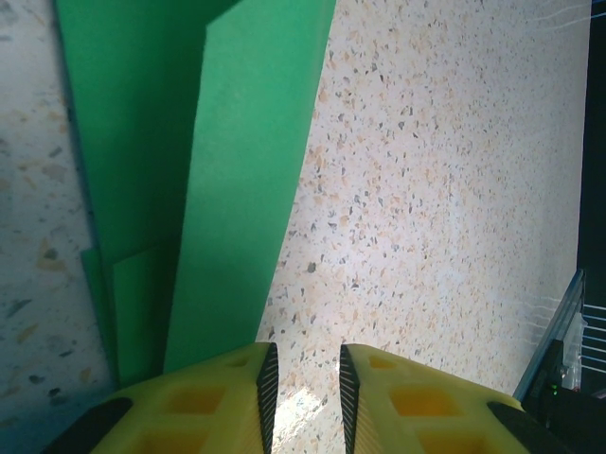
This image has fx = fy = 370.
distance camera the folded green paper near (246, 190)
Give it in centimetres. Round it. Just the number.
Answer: 7
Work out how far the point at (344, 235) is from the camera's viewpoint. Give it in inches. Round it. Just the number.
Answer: 5
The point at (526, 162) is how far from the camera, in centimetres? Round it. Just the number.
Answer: 29
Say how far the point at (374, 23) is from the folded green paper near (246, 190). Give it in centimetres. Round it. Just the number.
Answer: 9
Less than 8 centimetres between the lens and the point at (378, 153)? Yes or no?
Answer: No.
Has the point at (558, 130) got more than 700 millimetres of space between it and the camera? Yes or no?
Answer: No.
